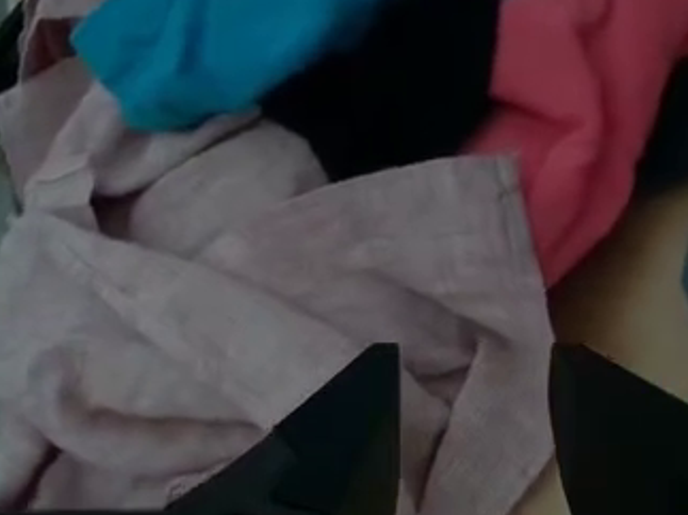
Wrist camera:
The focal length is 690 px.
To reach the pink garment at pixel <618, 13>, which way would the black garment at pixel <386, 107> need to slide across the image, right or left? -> Right
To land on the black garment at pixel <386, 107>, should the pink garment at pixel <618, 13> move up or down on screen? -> Down
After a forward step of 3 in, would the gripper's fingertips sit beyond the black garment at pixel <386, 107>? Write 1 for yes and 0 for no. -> 0
